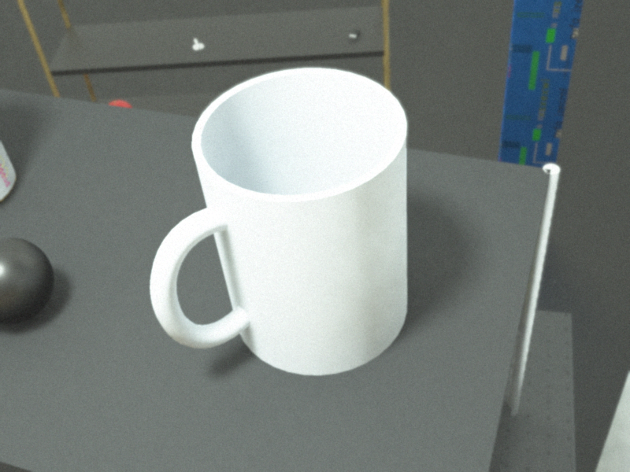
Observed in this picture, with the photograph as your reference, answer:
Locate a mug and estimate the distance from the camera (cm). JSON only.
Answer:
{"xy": [299, 249], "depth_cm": 29.7}

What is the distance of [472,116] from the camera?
2405 mm

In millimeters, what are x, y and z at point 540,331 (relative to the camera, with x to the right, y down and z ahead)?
(191, 81, 666)

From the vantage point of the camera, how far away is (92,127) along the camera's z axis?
505mm

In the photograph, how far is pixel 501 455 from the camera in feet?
1.890

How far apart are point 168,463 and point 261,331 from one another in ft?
0.222

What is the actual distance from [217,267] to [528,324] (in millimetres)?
234

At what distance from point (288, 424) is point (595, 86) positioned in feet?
7.740

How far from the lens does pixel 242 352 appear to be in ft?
1.208

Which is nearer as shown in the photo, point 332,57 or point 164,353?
point 164,353

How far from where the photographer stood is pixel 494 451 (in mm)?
579

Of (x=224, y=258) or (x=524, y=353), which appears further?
(x=524, y=353)

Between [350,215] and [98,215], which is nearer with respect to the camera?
[350,215]

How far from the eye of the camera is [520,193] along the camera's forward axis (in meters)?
0.428

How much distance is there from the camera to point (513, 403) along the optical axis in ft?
1.966

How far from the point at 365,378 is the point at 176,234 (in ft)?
0.373

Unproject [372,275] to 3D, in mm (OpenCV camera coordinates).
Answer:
(24, 16, 321)

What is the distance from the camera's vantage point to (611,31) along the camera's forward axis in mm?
2668
